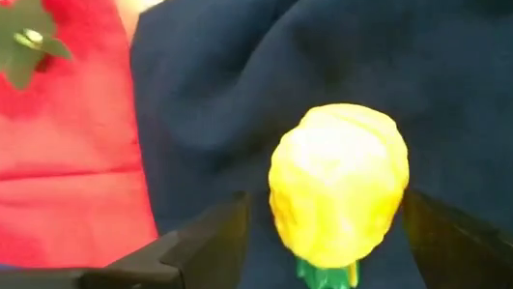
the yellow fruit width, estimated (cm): 4.6
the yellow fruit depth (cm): 9.8
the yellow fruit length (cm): 7.1
